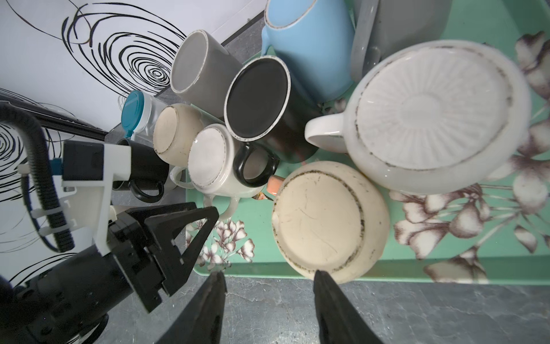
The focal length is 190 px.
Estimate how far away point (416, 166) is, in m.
0.113
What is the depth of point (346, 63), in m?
0.197
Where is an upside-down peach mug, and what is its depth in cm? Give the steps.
Location: (327, 220)
Edge pixels: (272, 211), (389, 231)
Apparent size = √((389 − 272)² + (231 − 211)²) = 119 px
True size ≈ 8.2 cm
Depth = focal length × true size ÷ apparent size = 190 × 8.2 ÷ 119 = 13.1 cm
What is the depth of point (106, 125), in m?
0.729
